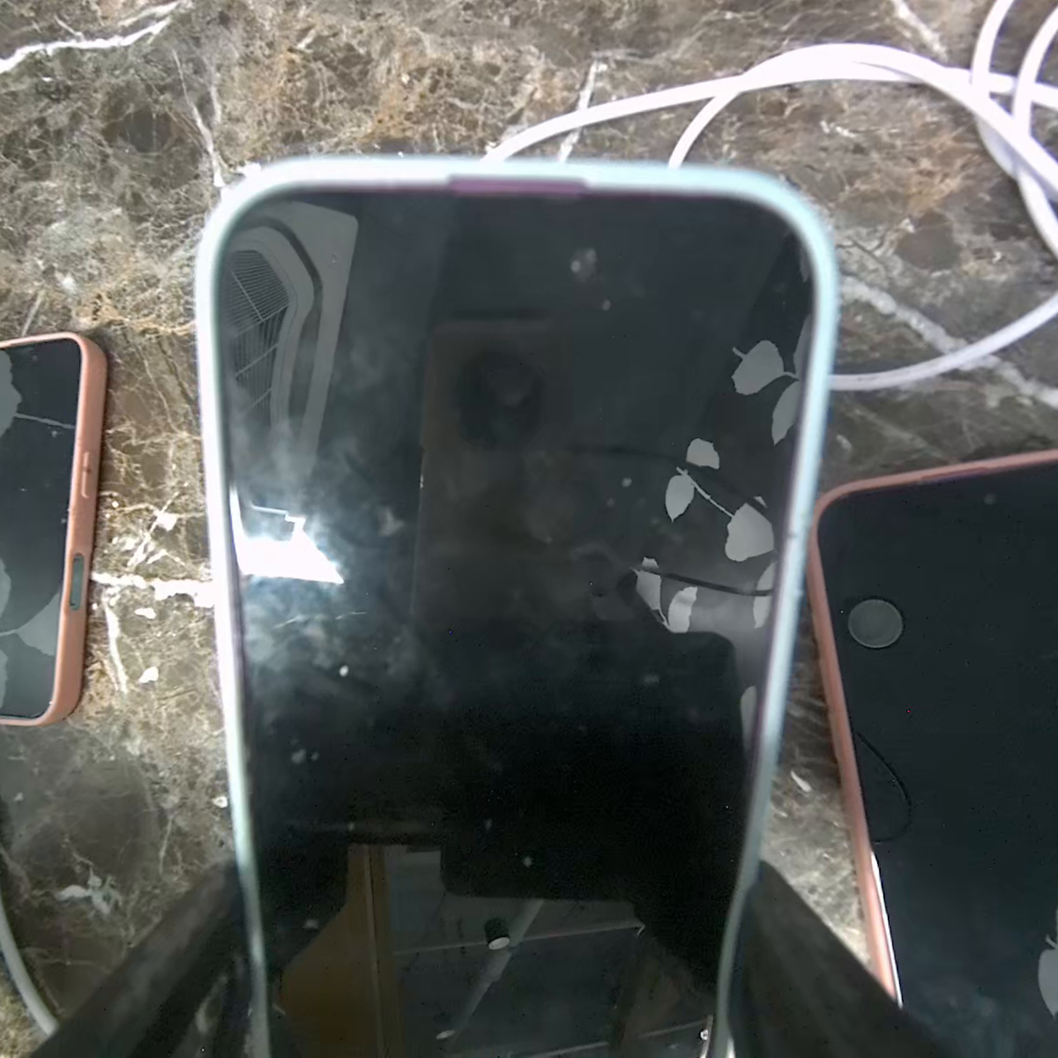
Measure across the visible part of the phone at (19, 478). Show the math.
Real size: about 15.0 cm
Endpoints: (0, 722), (31, 338)
Size in the image = sqrt((31 - 0)^2 + (722 - 338)^2) = 385 px
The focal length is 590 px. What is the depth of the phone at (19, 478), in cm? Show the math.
Depth = focal length * real size / size in the image = 590 * 15.0 / 385 = 23.0 cm
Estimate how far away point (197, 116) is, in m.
0.254
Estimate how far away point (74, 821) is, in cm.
23.3
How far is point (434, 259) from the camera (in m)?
0.071
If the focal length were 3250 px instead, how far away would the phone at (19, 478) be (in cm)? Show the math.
Depth = focal length * real size / size in the image = 3250 * 15.0 / 385 = 126.6 cm
